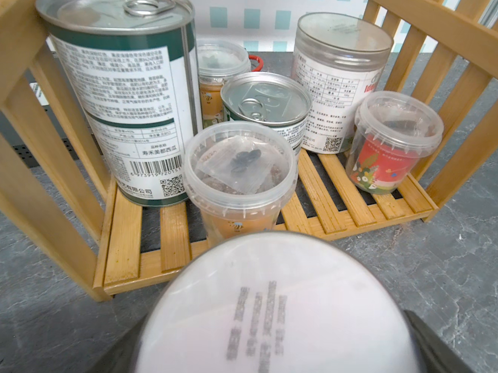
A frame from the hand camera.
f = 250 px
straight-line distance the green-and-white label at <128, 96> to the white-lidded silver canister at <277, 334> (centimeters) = 13
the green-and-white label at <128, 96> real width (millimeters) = 62
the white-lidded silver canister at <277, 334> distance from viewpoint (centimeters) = 7
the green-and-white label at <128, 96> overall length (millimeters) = 100
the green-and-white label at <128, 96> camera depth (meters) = 0.13
